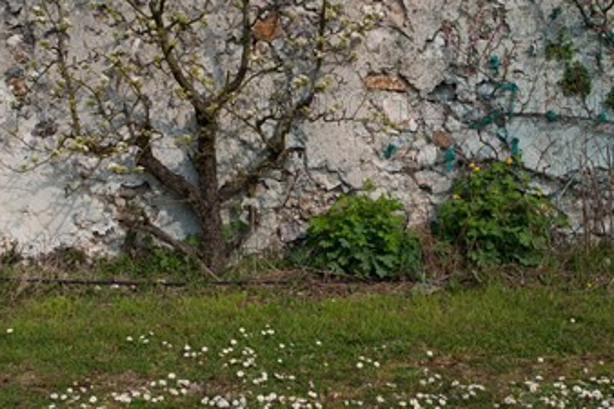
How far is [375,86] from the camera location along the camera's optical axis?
18.2ft

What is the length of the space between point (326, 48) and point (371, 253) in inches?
58.5

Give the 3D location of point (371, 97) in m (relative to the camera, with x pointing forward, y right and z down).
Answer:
(5.55, 0.47, -0.77)

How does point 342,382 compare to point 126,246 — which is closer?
point 342,382

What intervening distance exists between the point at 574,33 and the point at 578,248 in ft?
5.17

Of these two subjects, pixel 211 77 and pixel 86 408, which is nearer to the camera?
pixel 86 408

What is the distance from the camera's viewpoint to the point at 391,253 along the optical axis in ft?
17.1

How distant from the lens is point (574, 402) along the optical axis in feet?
11.0

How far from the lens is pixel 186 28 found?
5197mm

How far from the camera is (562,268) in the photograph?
524 cm

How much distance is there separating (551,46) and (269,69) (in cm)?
207

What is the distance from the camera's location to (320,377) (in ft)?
12.3

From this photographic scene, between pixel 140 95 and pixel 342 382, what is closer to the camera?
pixel 342 382

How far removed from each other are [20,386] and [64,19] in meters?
2.65

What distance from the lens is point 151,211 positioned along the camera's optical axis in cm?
560

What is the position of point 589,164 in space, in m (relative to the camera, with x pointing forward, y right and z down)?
(5.56, 2.08, -0.29)

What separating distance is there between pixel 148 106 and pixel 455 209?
224cm

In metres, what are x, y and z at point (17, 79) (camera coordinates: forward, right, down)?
(5.54, -2.00, -0.87)

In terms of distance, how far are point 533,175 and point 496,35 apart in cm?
106

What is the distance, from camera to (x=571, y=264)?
5297mm

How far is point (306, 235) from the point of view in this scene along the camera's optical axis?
558 cm
